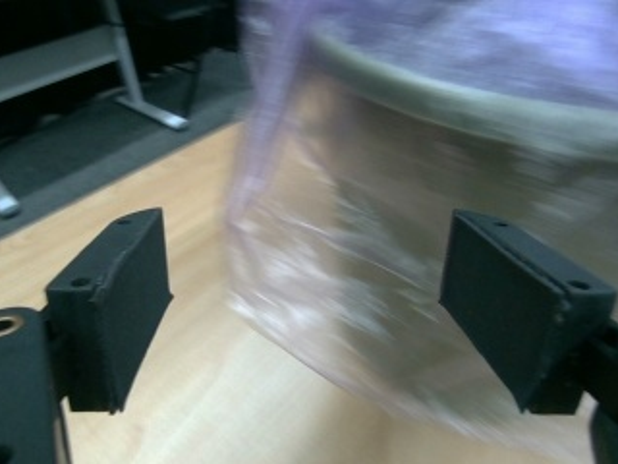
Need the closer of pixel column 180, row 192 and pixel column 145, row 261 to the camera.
pixel column 145, row 261
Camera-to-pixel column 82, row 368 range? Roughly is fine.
0.07 m
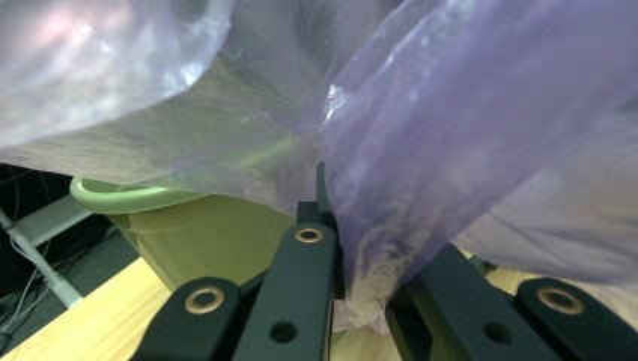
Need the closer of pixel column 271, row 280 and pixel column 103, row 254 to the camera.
pixel column 271, row 280
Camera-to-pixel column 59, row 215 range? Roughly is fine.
1.62 m
